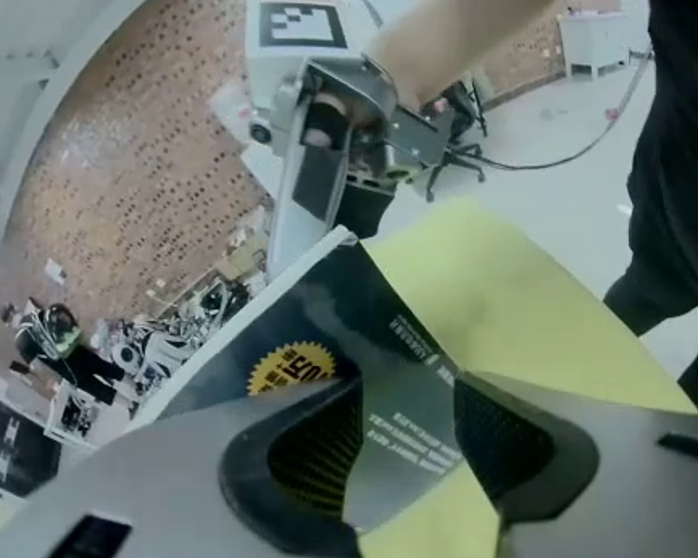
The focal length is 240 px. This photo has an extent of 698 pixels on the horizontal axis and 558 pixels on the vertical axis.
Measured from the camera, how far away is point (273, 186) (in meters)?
1.945

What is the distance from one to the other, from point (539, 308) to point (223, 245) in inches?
113.27

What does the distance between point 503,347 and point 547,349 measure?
40mm

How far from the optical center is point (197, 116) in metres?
1.731

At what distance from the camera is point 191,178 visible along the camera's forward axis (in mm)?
2066

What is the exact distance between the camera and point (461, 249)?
0.283 m

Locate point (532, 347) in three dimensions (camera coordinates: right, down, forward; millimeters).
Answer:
(159, 66, 177)

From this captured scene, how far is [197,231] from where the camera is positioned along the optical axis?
7.926 ft

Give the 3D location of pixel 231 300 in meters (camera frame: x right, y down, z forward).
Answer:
(-1.005, 0.194, 2.086)

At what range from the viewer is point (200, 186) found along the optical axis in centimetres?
213.5

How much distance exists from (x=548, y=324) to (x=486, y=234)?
0.143 m

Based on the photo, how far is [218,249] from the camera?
260.0cm

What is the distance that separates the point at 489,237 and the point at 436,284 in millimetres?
95

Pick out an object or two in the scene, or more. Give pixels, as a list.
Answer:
- cover [366,353]

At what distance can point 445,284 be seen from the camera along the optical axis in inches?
10.47
